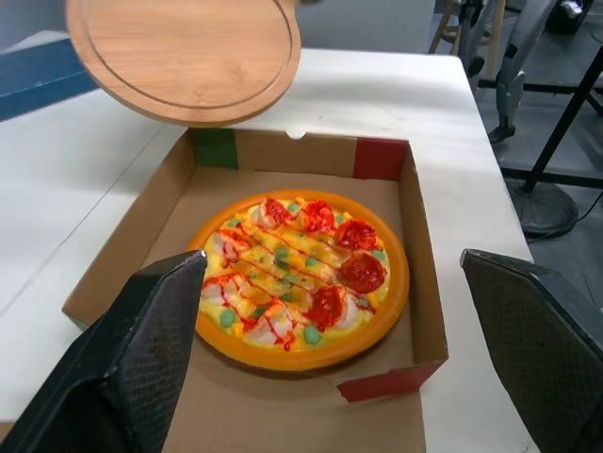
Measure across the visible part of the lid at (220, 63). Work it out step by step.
True size ≈ 18.6 cm
Opposite edges: (83, 63), (298, 63)
Apparent size = 298 - 83 = 215 px
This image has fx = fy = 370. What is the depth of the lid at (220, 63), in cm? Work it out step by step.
Distance = focal length · true size / apparent size = 370 · 18.6 / 215 = 32.0 cm
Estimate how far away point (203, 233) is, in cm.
30.1
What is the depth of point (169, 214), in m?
0.34
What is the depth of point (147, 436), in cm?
6.4
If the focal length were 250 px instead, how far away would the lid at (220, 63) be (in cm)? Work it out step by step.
Distance = focal length · true size / apparent size = 250 · 18.6 / 215 = 21.6 cm
